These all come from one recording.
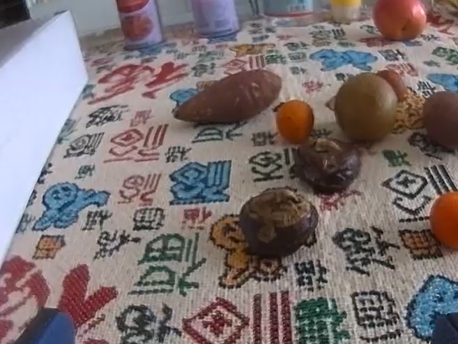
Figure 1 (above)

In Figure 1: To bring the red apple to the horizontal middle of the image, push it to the left.
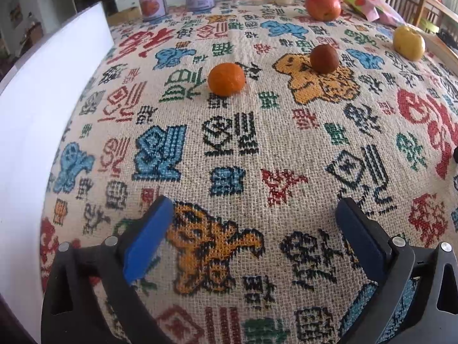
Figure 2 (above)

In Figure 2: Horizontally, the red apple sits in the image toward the right.
